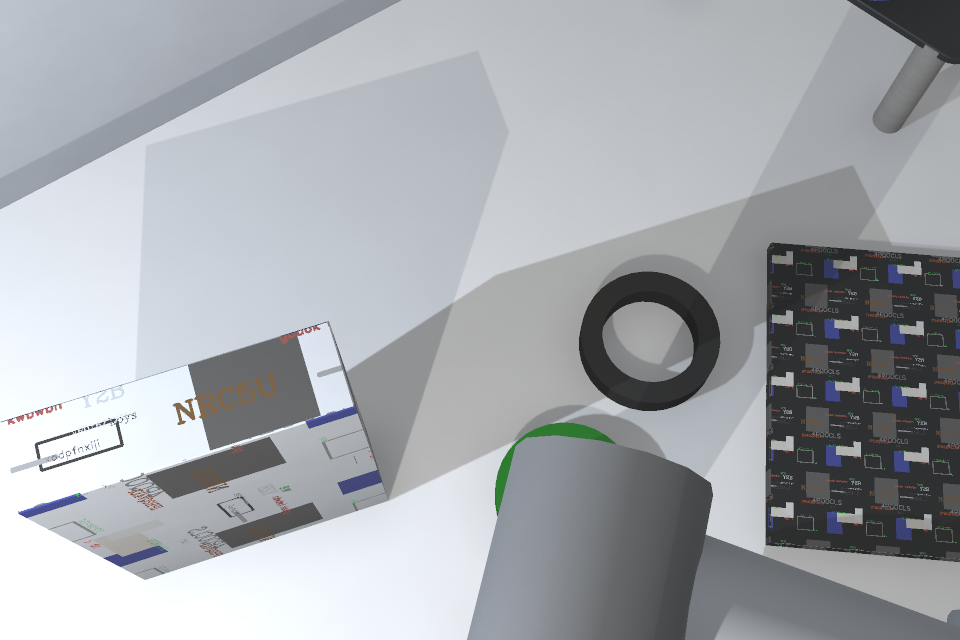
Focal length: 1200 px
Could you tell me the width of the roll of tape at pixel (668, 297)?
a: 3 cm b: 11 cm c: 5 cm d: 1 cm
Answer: b
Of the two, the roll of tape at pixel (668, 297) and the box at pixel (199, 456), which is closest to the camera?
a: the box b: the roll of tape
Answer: a
